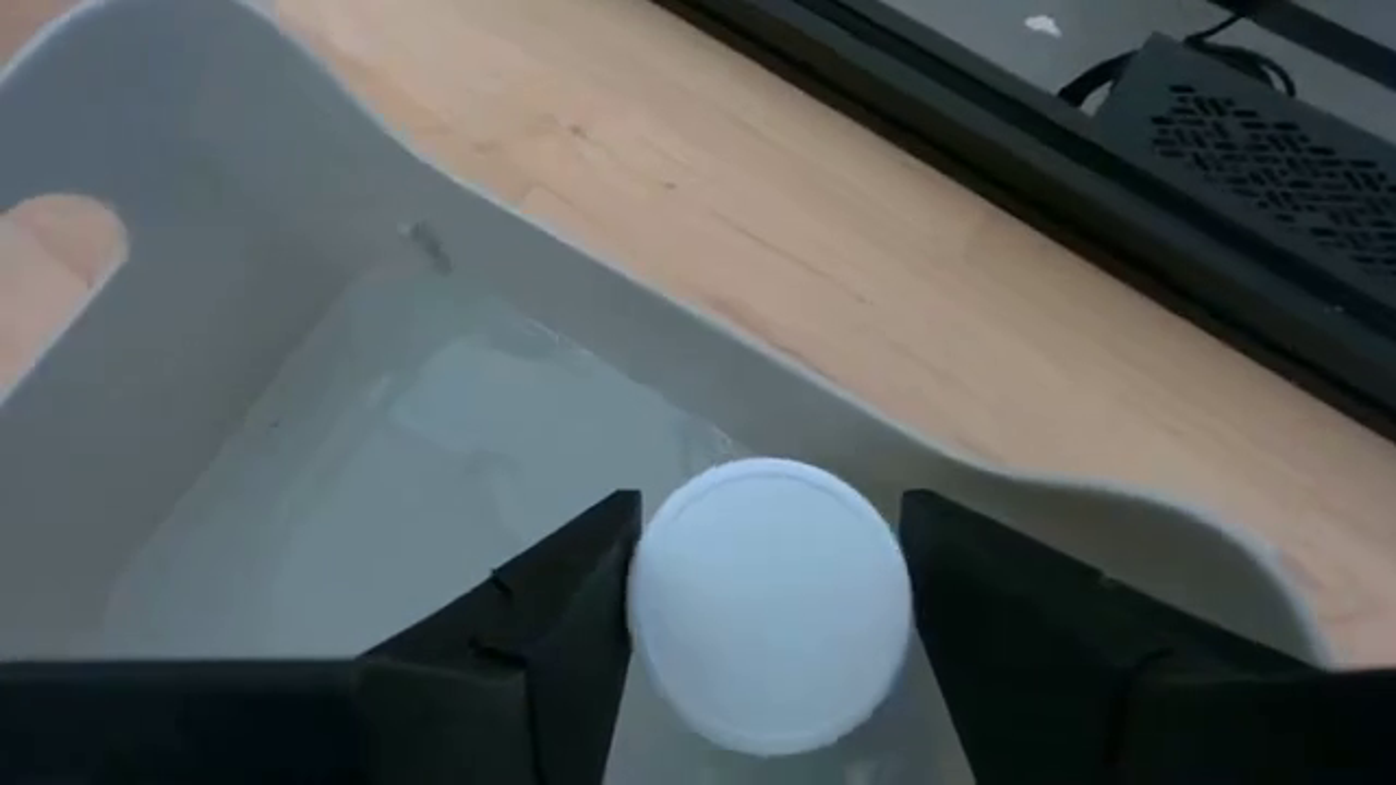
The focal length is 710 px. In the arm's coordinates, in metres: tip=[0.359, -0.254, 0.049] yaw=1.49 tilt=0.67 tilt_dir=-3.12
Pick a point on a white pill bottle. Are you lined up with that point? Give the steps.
White pill bottle: at (768, 600)
Where the gripper would land, going straight down: (768, 517)
Offset right in the picture ≈ 0.000 m
Offset up in the picture ≈ -0.012 m
Picture right, in the arm's axes = (cos(yaw), sin(yaw)) = (cos(1.49), sin(1.49)) = (0.081, 0.997)
Picture up, in the arm's axes = (-sin(yaw), cos(yaw)) = (-0.997, 0.081)
Move = offset right × picture right + offset up × picture up = 0.000 × (0.081, 0.997) + (-0.012) × (-0.997, 0.081) = (0.012, -0.001) m
New position = tip + move = (0.359, -0.254) + (0.012, -0.001) = (0.371, -0.255) m
Distance to move = √(0.012² + (-0.001)²) = 0.012 m
Lined up (within 0.02 m)? 0.012 < 0.02, so yes
